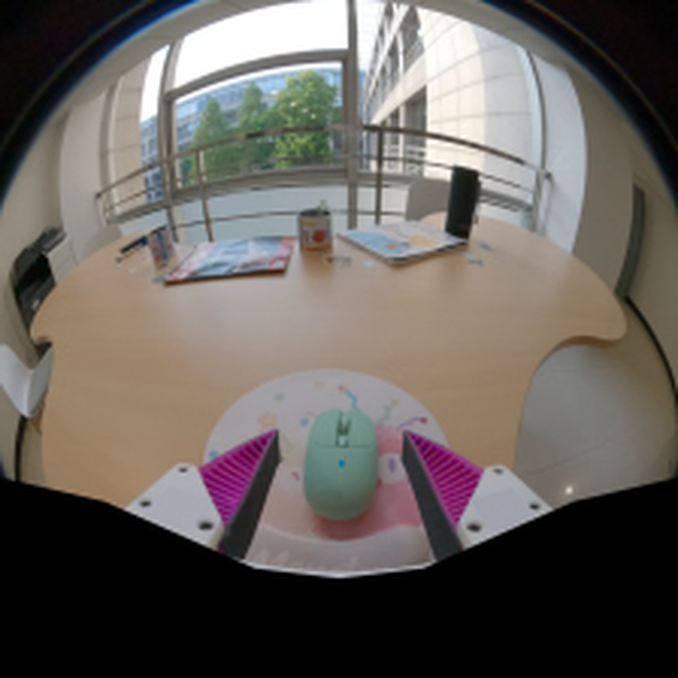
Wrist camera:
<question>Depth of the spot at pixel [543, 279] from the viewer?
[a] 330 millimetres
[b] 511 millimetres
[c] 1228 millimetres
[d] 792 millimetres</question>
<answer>b</answer>
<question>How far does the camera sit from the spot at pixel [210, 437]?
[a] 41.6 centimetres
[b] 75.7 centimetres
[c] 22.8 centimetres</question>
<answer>c</answer>
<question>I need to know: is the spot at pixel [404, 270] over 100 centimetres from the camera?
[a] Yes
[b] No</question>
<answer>b</answer>
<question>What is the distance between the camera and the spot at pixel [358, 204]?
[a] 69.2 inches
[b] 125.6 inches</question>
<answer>a</answer>
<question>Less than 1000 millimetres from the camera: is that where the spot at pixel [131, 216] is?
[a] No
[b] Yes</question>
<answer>a</answer>
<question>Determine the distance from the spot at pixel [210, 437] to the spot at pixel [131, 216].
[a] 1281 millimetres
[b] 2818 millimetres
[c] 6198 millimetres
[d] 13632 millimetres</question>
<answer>b</answer>
